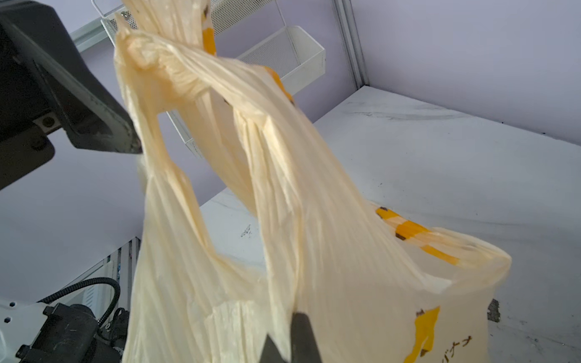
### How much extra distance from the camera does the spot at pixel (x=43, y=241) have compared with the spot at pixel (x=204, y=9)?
Around 49.3 centimeters

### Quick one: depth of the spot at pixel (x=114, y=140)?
Around 12.4 centimeters

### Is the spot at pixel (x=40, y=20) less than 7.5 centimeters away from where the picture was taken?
No

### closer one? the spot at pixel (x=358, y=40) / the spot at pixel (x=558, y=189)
The spot at pixel (x=558, y=189)

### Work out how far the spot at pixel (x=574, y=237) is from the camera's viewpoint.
Around 33.7 centimeters

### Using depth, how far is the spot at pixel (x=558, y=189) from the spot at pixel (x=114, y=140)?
Around 50.4 centimeters

